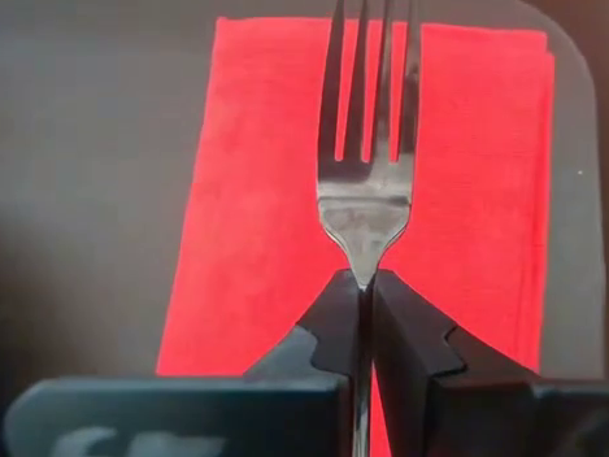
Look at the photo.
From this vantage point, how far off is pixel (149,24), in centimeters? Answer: Maybe 17.0 centimeters.
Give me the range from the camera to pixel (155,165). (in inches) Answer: The depth is 6.3 inches.
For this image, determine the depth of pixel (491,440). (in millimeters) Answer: I'd estimate 44 millimeters.
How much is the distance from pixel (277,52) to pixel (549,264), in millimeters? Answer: Just about 123 millimeters.
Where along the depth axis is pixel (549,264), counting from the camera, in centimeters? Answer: Looks like 13.6 centimeters.
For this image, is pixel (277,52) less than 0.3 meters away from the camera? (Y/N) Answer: Y.
